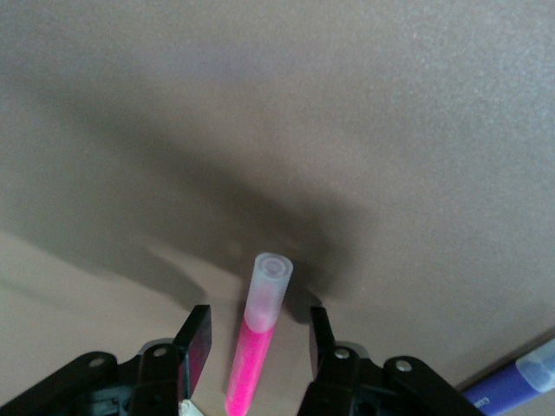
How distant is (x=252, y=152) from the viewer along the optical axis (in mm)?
109

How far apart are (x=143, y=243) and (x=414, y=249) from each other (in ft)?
0.353

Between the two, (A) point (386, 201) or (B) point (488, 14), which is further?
(A) point (386, 201)

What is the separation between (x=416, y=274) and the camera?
13.1 centimetres

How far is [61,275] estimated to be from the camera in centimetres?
15.7

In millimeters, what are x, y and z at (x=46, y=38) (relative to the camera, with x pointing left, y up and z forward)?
(67, 49, 95)

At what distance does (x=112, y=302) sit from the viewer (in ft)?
0.542

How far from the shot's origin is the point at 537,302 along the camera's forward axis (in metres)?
0.133

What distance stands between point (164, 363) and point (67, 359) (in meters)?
0.138

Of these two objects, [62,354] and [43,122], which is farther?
[62,354]

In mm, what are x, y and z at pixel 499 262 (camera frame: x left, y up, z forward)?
(-81, -19, 123)

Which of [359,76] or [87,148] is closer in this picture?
[359,76]

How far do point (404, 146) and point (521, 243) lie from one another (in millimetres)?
59

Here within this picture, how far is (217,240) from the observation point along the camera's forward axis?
5.26 inches

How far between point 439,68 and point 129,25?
0.084 meters

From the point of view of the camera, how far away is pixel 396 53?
0.287 ft

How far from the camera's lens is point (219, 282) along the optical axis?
0.148m

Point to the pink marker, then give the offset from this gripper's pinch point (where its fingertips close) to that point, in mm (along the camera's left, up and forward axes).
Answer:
[254, 352], offset (2, -4, -7)
